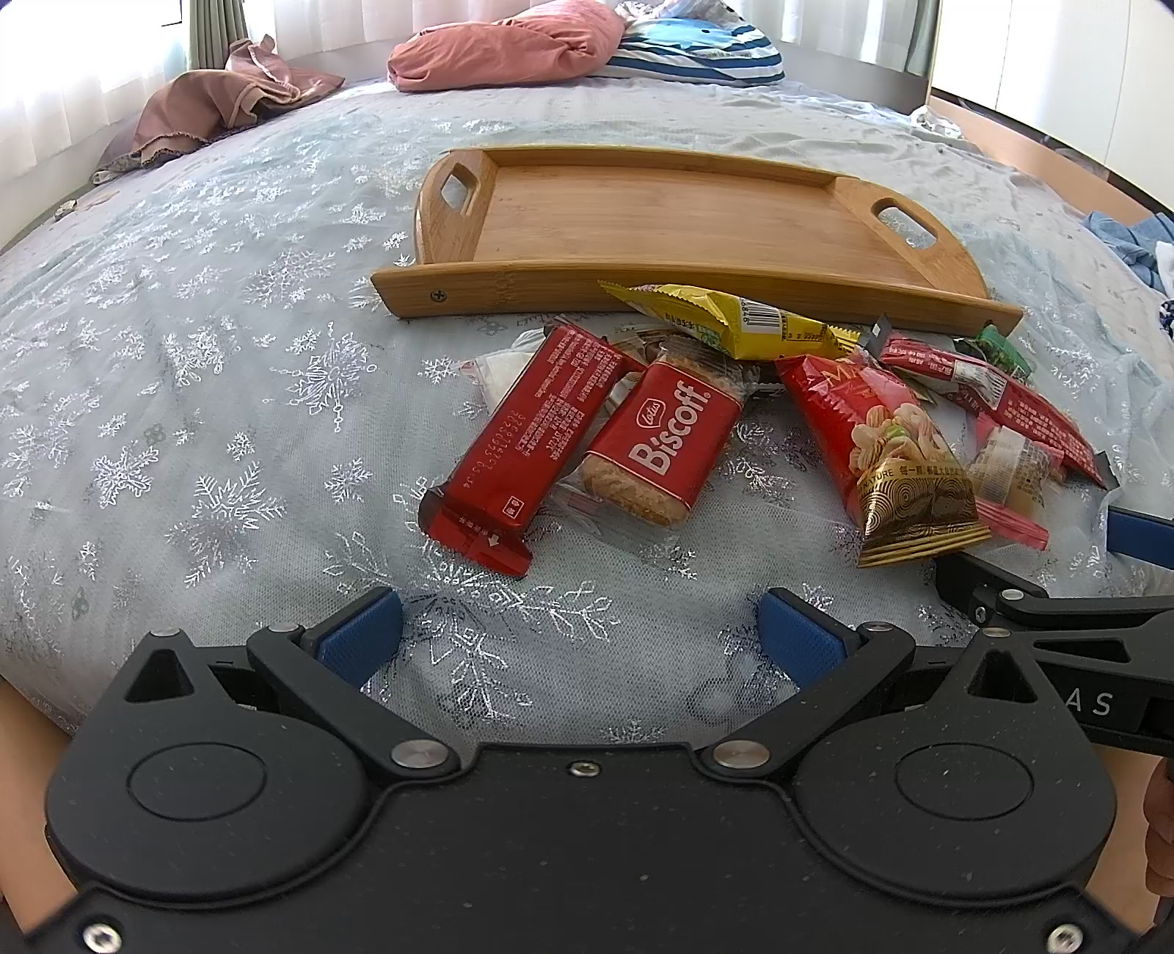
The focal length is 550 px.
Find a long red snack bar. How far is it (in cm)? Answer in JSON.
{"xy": [483, 508], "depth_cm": 14.9}
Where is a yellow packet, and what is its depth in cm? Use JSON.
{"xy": [748, 329], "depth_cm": 18.7}
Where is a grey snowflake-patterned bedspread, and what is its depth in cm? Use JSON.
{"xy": [226, 435], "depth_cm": 18.3}
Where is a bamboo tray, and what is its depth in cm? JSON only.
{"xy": [544, 223], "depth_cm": 31.9}
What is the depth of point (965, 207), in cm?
50.3
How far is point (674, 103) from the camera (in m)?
0.791
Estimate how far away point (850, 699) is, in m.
0.068
